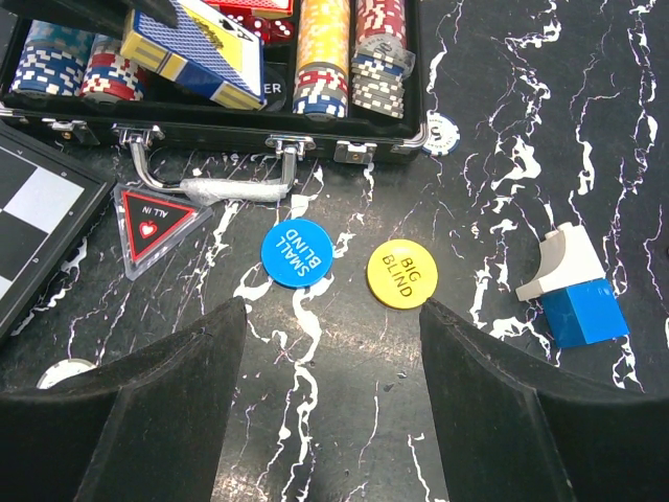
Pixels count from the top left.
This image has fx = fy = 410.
Which way should the end effector shift to line up with the chessboard located at (x=52, y=199), left or right? -> left
Is the yellow button located at (x=402, y=276) leftward or rightward of the gripper? -> right
left or right for the blue button located at (x=296, y=253) -> left
What is the depth gap between the gripper fingertips and the blue button located at (x=296, y=253), along the approach direction only? A rough figure will do. Say it as you would aloud. -> one hundred five millimetres
tool tip to the briefcase located at (x=172, y=117), distance please
A rough figure will do. Say it as you would aloud. -> two hundred millimetres
I need the approach-axis distance from the fingertips to the yellow button located at (x=402, y=276). A rough figure will do. Say it as you would aloud. -> ninety-four millimetres
The chessboard located at (x=52, y=199): how far in front of the fingers, along the direction the hand points? A rough figure will do. Say it as you would aloud. -> one hundred nineteen millimetres
